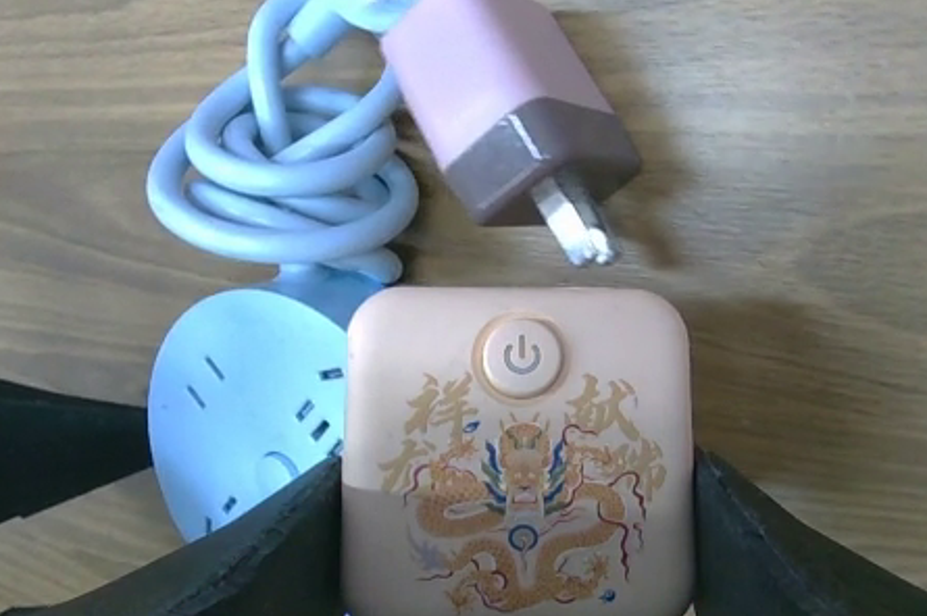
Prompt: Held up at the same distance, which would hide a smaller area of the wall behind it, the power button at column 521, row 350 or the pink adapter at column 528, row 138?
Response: The power button.

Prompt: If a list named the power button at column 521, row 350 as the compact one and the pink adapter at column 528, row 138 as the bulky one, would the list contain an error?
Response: No.

